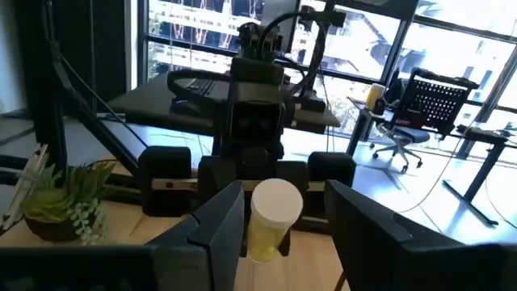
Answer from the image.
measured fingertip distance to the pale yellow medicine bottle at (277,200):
2 cm
